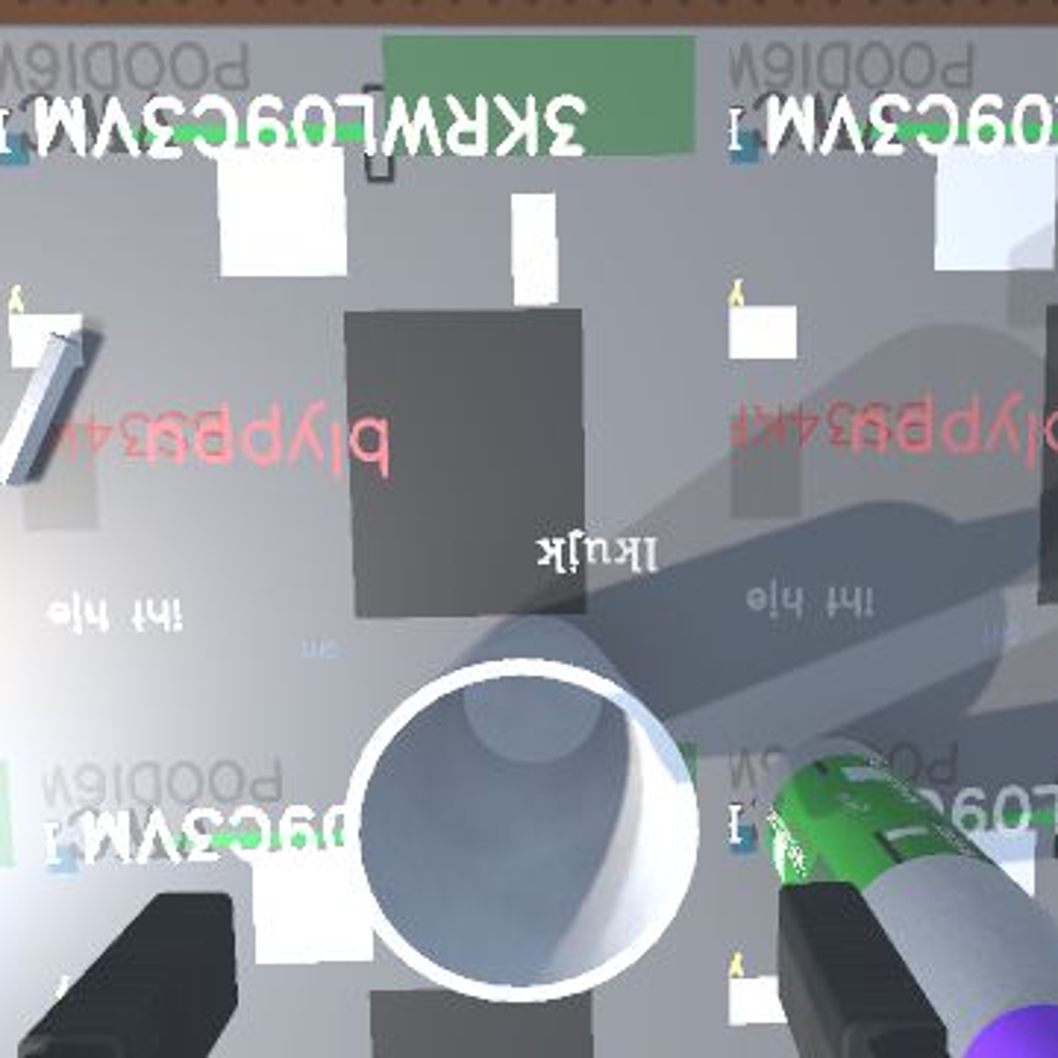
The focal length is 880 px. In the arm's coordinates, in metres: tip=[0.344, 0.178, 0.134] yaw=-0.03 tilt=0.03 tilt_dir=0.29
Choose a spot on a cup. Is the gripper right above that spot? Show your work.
Cup: at (521, 818)
Where the gripper would land: (532, 677)
Offset right in the picture ≈ -0.003 m
Offset up in the picture ≈ -0.029 m
Picture right, in the arm's axes = (cos(yaw), sin(yaw)) = (cos(-0.03), sin(-0.03)) = (1.000, -0.030)
Picture up, in the arm's axes = (-sin(yaw), cos(yaw)) = (0.030, 1.000)
Move = offset right × picture right + offset up × picture up = -0.003 × (1.000, -0.030) + (-0.029) × (0.030, 1.000) = (-0.004, -0.029) m
Goal = tip + move = (0.344, 0.178) + (-0.004, -0.029) = (0.340, 0.149) m
Distance to move = √((-0.004)² + (-0.029)²) = 0.029 m
Lined up (within 0.02 m)? 0.029 ≥ 0.02, so no
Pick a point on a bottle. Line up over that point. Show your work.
Bottle: at (933, 903)
Where the gripper would land: (532, 677)
Offset right in the picture ≈ 0.081 m
Offset up in the picture ≈ -0.024 m
Picture right, in the arm's axes = (cos(yaw), sin(yaw)) = (cos(-0.03), sin(-0.03)) = (1.000, -0.030)
Picture up, in the arm's axes = (-sin(yaw), cos(yaw)) = (0.030, 1.000)
Move = offset right × picture right + offset up × picture up = 0.081 × (1.000, -0.030) + (-0.024) × (0.030, 1.000) = (0.080, -0.026) m
Goal = tip + move = (0.344, 0.178) + (0.080, -0.026) = (0.424, 0.152) m
Distance to move = √(0.080² + (-0.026)²) = 0.084 m
Lined up already (within 0.02 m)? 0.084 ≥ 0.02, so no
